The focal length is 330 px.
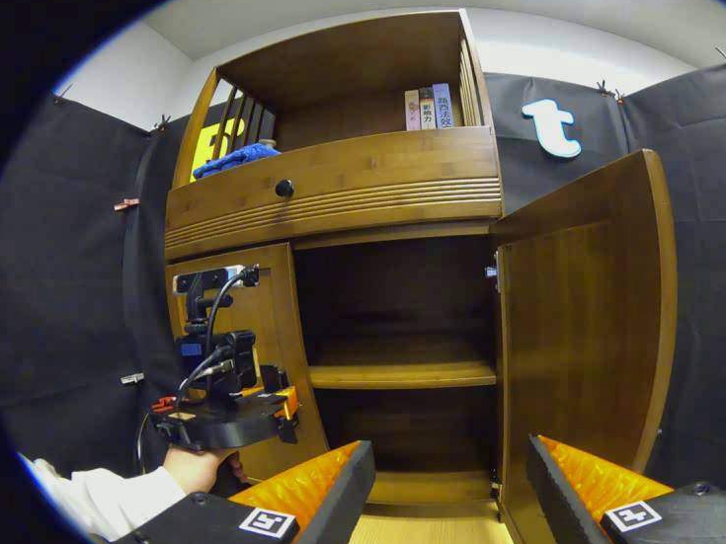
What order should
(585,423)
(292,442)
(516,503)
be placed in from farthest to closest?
(292,442) → (516,503) → (585,423)

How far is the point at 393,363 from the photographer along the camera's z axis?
1.595ft

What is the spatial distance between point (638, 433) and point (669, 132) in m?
1.183

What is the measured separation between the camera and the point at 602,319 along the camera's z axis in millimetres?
135

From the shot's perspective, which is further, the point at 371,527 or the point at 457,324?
the point at 457,324

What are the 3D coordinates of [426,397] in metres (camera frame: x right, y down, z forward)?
(0.154, 0.373, 0.752)

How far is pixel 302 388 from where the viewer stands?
0.424m

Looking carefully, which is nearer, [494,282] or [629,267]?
[629,267]

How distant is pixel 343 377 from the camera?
442mm

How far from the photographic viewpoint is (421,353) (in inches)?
20.75

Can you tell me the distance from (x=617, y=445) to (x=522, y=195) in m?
0.927

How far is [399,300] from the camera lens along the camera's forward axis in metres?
0.786

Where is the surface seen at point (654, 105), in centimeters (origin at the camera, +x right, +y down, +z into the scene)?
(96.5, -76.5, 61.5)

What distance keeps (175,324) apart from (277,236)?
0.266 metres

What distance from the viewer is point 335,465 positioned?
11.6 cm

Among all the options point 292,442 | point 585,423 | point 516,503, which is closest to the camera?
point 585,423

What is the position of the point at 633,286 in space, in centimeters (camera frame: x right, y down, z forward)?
(12.3, 0.4, 10.5)

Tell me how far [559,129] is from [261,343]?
112.3cm

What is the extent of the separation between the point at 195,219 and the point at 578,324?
54.6cm

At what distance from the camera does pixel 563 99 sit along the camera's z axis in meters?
0.847

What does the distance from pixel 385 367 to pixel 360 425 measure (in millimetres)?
412

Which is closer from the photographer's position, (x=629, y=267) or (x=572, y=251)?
(x=629, y=267)

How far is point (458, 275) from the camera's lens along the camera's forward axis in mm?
750
